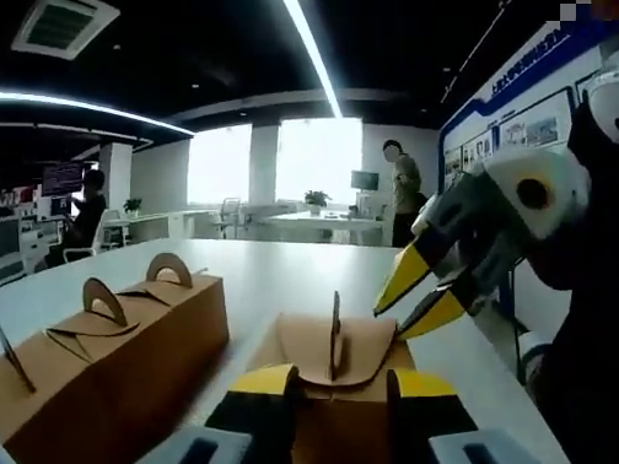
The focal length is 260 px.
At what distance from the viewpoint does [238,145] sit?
4.862 meters

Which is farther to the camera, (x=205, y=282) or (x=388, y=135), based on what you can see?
(x=388, y=135)

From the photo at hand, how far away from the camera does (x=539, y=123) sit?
132.0 cm

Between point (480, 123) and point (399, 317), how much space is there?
3172mm

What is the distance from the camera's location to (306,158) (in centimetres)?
470.7

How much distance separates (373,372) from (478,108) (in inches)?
137.65

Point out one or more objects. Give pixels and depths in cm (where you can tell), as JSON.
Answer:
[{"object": "upright handle", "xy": [334, 336]}, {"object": "person", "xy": [400, 189]}, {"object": "white table", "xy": [292, 269], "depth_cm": 63.2}, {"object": "small brown paper box", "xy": [339, 429], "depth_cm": 10.1}]

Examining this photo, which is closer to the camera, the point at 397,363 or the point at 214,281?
the point at 397,363

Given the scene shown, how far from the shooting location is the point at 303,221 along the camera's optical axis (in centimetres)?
245.8

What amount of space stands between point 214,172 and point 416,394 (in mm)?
5442

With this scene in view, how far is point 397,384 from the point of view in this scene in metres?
0.091

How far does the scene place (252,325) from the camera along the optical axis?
337 mm

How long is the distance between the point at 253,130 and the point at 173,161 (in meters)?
1.964

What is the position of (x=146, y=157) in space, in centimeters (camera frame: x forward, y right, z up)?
(518.6, -393.6, 184.2)

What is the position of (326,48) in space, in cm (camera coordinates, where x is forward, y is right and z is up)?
(256.4, 13.1, 222.5)

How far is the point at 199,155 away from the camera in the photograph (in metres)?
4.996

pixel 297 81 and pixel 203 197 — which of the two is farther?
pixel 203 197

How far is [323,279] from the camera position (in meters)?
0.560
